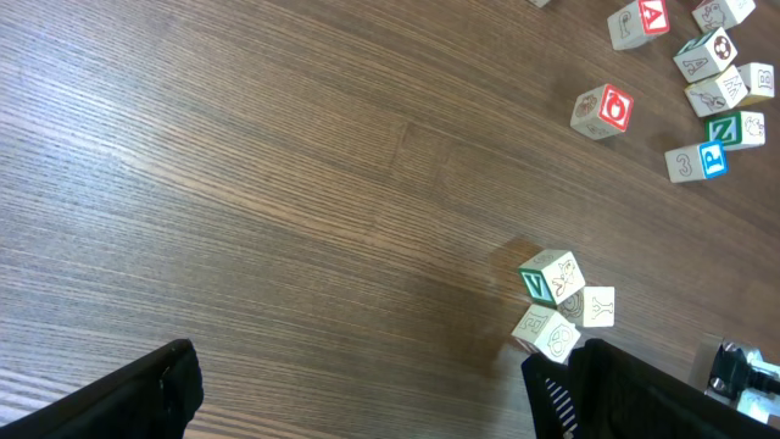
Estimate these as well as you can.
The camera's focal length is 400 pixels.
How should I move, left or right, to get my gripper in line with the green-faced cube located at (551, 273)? Right.
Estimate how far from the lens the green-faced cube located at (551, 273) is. About 28.4cm.
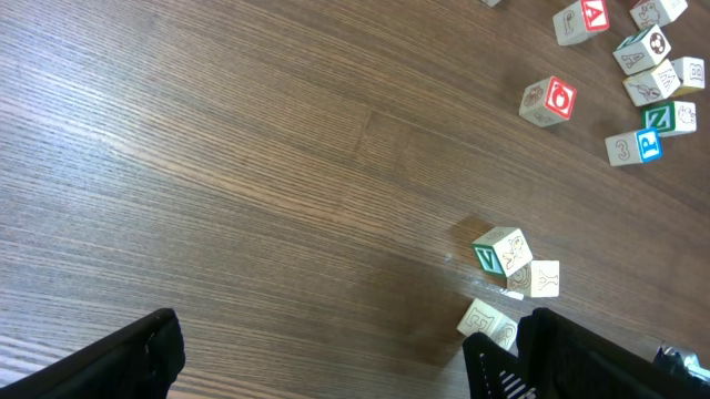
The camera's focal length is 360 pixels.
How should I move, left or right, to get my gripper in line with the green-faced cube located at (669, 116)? Right.
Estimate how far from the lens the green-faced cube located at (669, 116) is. About 35.6cm.
